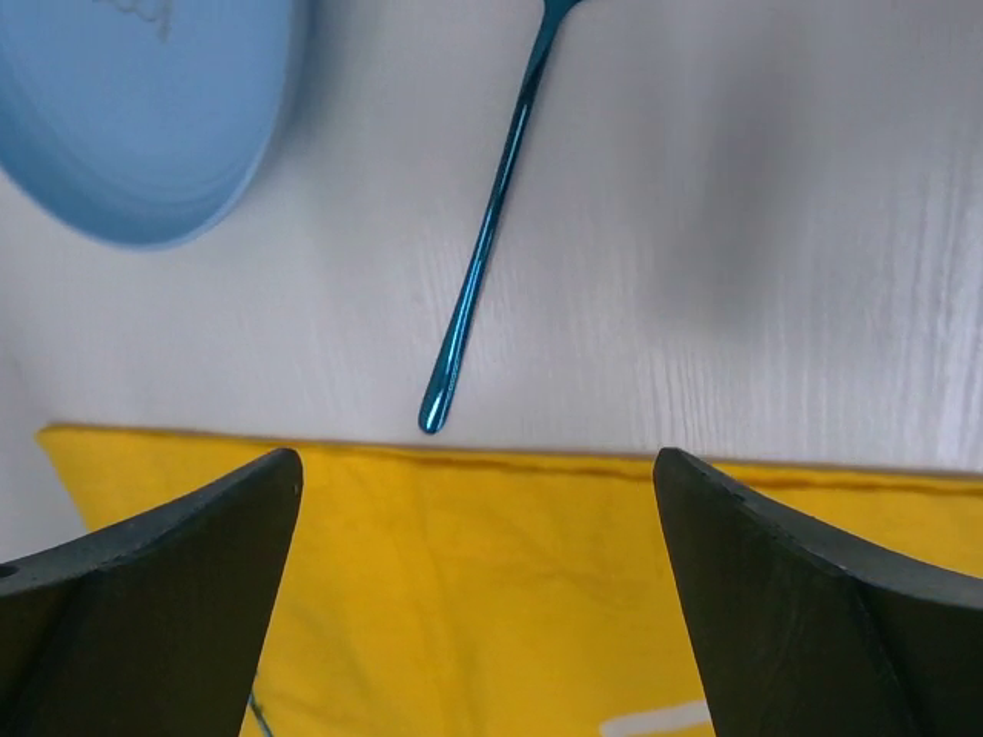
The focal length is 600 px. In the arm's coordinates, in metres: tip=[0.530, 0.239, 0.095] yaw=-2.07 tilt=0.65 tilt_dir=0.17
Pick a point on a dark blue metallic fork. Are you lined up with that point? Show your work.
Dark blue metallic fork: at (438, 398)
Spot straight below the gripper: (565, 365)
Gap right in the picture ≈ -0.050 m
Gap up in the picture ≈ -0.023 m
Picture right, in the arm's axes = (cos(yaw), sin(yaw)) = (cos(-2.07), sin(-2.07)) = (-0.479, -0.878)
Picture up, in the arm's axes = (-sin(yaw), cos(yaw)) = (0.878, -0.479)
Move = gap right · picture right + gap up · picture up = -0.050 · (-0.479, -0.878) + (-0.023) · (0.878, -0.479) = (0.004, 0.055) m
Target = tip + move = (0.530, 0.239) + (0.004, 0.055) = (0.534, 0.294) m
Distance to move = √(0.004² + 0.055²) = 0.055 m
Lined up (within 0.02 m)? 0.055 ≥ 0.02, so no
